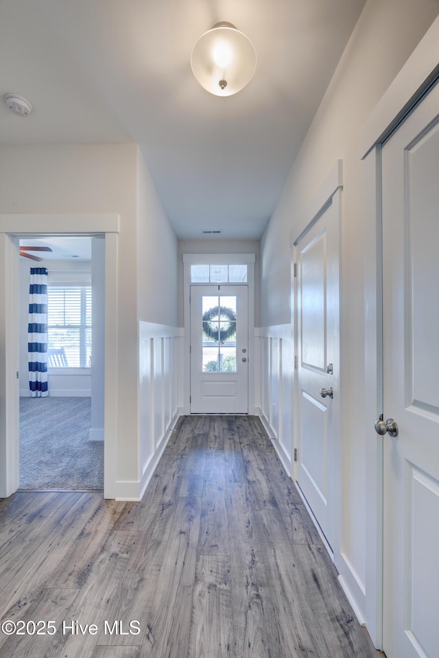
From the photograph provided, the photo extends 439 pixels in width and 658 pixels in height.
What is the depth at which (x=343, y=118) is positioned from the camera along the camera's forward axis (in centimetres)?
153

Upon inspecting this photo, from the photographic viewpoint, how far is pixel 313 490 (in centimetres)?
204

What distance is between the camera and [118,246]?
2.28 m

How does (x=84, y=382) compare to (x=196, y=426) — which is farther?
(x=84, y=382)

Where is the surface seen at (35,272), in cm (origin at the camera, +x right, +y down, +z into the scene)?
(-344, -106, 604)

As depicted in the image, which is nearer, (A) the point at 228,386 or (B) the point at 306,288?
(B) the point at 306,288

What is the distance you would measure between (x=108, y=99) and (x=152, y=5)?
0.66 metres

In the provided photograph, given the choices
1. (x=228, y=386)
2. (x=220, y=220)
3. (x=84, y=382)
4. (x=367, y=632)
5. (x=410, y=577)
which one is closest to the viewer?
(x=410, y=577)

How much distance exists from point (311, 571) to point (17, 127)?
3093 mm

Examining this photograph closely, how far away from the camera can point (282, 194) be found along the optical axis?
9.88ft

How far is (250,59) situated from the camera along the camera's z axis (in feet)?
4.58

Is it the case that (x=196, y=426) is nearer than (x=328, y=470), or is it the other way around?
(x=328, y=470)

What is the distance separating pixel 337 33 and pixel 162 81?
0.87 meters

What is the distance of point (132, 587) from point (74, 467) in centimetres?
159

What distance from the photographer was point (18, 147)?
230 cm

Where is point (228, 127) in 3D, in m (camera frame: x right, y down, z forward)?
(0.06, -1.31, 2.10)

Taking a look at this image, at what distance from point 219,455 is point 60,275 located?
498 cm

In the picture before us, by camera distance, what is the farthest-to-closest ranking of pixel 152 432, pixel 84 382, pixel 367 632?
1. pixel 84 382
2. pixel 152 432
3. pixel 367 632

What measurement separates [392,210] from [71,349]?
20.8 ft

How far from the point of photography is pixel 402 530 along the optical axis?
107 cm

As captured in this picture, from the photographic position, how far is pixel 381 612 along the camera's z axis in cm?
118

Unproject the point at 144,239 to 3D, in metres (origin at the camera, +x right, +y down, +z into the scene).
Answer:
(-0.59, -0.70, 2.53)

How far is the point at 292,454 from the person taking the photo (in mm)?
2543
